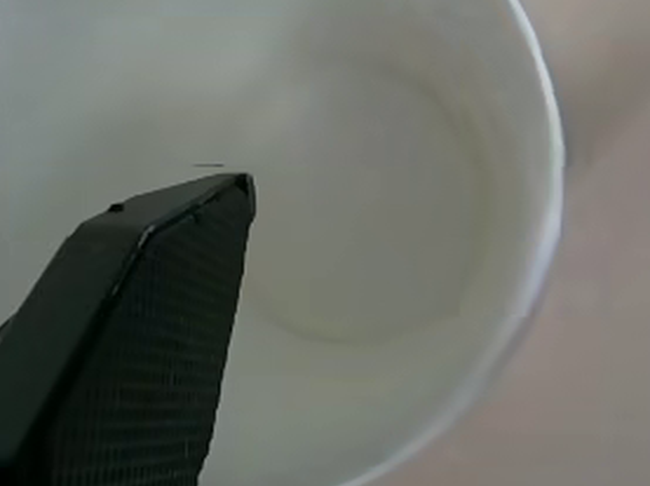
Input: I want to know how far pixel (252, 97) is from the camera.
Output: 7.1 inches
Input: What depth does the camera see pixel (172, 306) at?
Output: 3.3 inches
Input: Camera-to-pixel (24, 318) range?
Output: 2.9 inches
